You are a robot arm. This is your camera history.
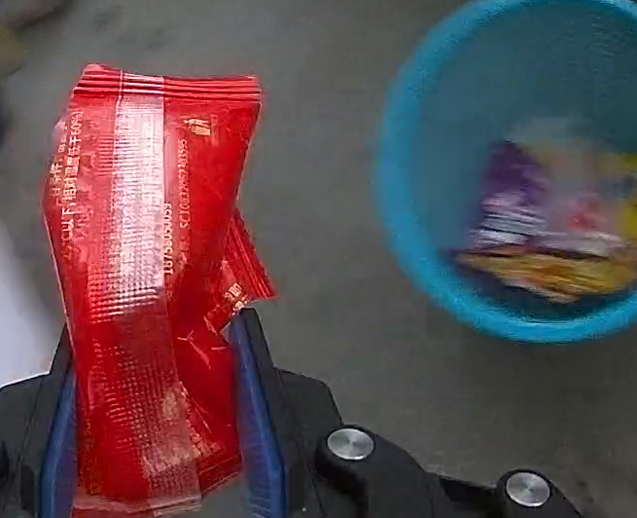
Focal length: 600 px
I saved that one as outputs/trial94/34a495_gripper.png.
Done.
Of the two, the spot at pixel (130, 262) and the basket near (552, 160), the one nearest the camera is the spot at pixel (130, 262).
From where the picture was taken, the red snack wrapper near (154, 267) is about 4.1 in away.
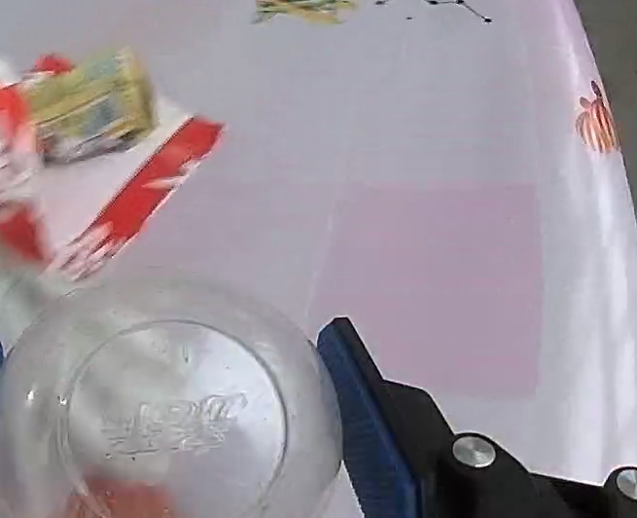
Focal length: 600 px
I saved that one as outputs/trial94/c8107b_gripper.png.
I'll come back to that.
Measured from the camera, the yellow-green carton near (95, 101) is 11.9 in away.
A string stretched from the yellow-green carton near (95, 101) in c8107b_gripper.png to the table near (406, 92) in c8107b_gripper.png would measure 6.7 in.
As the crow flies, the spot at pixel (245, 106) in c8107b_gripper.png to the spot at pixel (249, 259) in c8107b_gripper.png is 4.0 in.
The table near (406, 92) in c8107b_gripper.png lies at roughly 12.1 in from the camera.
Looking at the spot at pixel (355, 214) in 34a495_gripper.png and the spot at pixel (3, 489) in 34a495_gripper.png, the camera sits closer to the spot at pixel (3, 489) in 34a495_gripper.png.
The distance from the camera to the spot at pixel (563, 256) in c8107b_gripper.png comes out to 9.5 in.
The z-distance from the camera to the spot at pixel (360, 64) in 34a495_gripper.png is 28.9 in.
